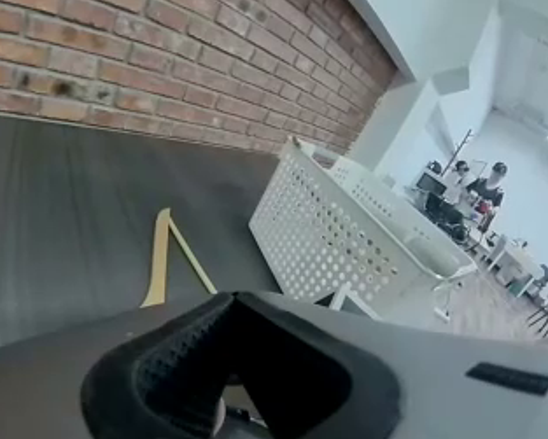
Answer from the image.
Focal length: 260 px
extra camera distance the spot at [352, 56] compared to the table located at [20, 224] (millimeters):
758
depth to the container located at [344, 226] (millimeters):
380
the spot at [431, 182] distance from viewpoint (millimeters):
2456
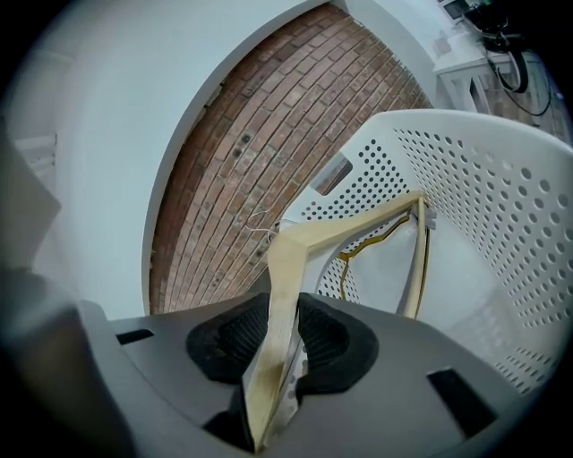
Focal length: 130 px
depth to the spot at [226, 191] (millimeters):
596
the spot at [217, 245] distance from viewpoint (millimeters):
705
